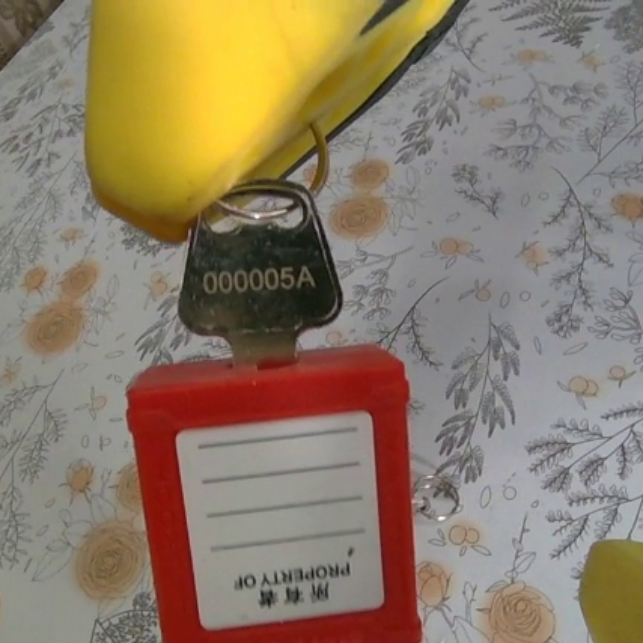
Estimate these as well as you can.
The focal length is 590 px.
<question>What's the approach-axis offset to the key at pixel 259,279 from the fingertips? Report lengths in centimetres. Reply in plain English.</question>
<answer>To be level with the key at pixel 259,279, the gripper must still advance 1.1 centimetres.</answer>
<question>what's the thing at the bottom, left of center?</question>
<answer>a red padlock with a white label</answer>
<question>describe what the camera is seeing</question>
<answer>A red lockout padlock with a key in it lies upside down over a floral-patterned surface, with yellow gripper-like parts at the top and lower right.</answer>
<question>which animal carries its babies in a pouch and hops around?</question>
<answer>A kangaroo does.</answer>
